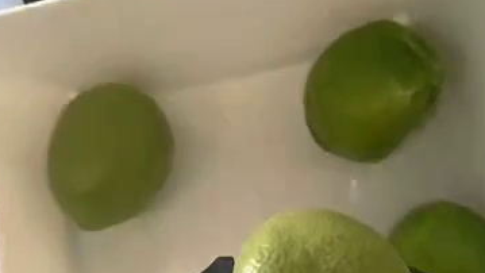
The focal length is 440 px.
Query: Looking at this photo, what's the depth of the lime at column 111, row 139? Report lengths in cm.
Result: The depth is 18.5 centimeters.
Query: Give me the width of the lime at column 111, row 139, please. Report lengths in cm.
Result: It's about 6.1 centimeters across.
